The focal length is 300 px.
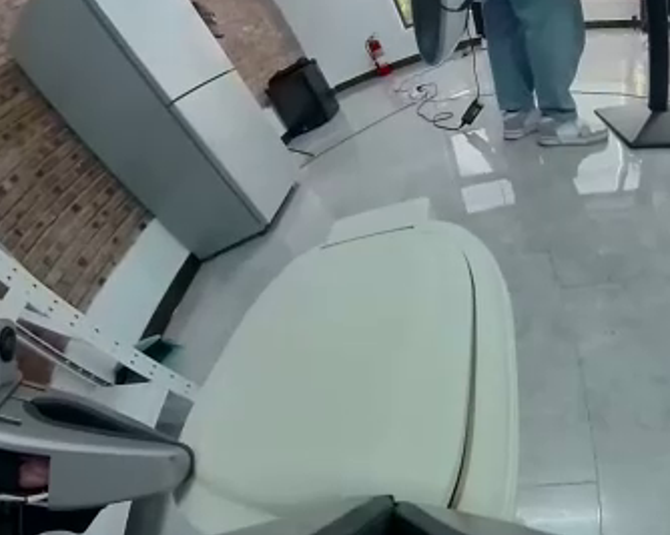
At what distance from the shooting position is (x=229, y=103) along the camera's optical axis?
1.335m

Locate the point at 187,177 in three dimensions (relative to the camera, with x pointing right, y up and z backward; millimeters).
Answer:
(-620, 396, -1306)

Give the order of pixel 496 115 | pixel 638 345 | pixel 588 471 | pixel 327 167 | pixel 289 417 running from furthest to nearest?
pixel 327 167, pixel 496 115, pixel 638 345, pixel 588 471, pixel 289 417

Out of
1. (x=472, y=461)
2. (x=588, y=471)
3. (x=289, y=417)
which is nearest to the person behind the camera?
(x=472, y=461)

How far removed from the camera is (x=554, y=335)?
1.524 ft

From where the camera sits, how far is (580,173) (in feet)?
2.442

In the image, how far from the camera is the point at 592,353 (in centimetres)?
40.0

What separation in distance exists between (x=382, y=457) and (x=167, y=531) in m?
0.941

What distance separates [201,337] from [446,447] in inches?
46.89

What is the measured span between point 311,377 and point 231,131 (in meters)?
1.392

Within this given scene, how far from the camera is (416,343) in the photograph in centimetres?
14.4

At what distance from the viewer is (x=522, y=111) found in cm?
96.4

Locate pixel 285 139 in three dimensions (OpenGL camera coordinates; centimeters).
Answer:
(-42.8, 108.9, -266.2)

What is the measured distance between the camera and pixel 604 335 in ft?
1.343

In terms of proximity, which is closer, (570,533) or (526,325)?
(570,533)

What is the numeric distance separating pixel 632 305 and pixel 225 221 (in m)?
1.500

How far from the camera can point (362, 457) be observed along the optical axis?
0.118m

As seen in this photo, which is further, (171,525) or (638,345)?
(171,525)

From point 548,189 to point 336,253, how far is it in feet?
2.690

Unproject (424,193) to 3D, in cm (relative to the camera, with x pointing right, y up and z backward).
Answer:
(29.4, 26.3, -103.3)

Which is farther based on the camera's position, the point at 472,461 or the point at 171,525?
the point at 171,525

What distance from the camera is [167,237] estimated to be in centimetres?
157.4

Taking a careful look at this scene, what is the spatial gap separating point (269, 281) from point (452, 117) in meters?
1.185
